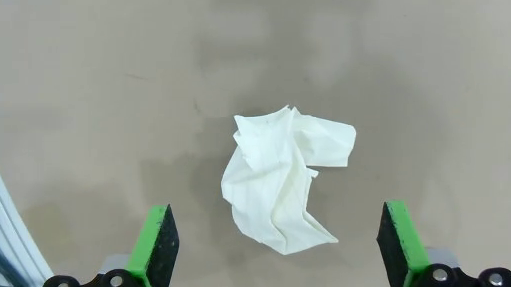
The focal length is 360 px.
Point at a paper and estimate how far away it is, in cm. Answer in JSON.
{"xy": [267, 176], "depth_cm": 15.7}
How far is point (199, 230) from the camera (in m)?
0.20
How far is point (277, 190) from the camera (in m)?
0.16
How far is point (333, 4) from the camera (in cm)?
17.3
